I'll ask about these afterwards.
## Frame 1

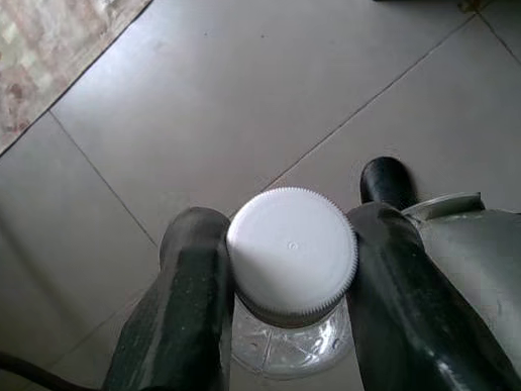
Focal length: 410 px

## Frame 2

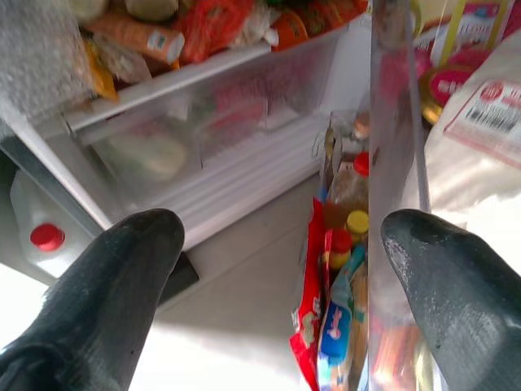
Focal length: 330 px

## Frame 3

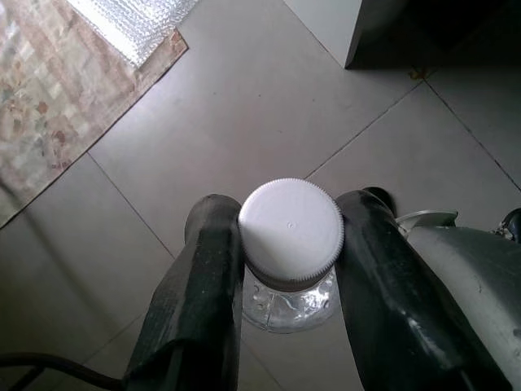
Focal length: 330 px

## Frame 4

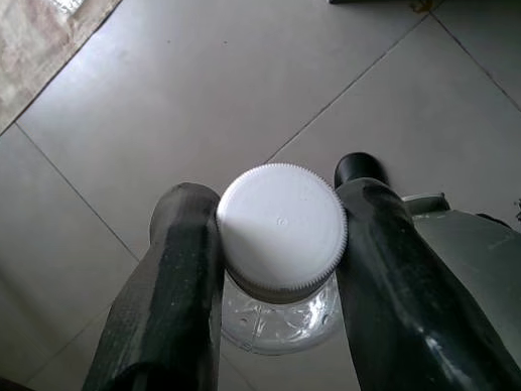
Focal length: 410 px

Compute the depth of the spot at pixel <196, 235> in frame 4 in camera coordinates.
0.07 meters.

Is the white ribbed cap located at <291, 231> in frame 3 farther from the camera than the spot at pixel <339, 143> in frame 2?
No.

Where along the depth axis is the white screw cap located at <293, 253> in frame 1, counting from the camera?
0.08 meters.

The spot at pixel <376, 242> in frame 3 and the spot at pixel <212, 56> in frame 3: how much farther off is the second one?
0.56 meters.

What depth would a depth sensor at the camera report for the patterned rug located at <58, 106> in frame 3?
0.70 meters.

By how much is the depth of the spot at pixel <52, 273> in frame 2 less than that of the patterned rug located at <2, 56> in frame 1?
0.14 meters.

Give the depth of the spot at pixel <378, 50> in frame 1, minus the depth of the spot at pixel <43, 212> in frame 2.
0.11 meters.

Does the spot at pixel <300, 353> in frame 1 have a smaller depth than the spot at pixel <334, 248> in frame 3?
No.

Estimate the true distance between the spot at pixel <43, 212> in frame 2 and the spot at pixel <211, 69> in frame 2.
0.34 meters.

